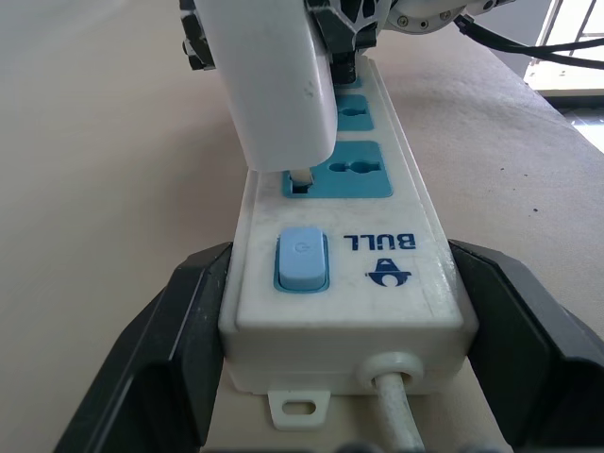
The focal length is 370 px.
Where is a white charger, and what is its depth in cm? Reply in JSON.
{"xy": [274, 85], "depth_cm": 8.3}
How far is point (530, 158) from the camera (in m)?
0.178
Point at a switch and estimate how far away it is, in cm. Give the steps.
Location: (302, 260)
Edges: (276, 259), (327, 259)
Size in the image = 327 - 276 = 51 px
Physical size ~ 1.2 cm
Distance from the camera = focal length * physical size / size in the image = 370 * 1.2 / 51 = 8.7 cm
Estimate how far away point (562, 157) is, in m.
0.178
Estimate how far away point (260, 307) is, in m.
0.082
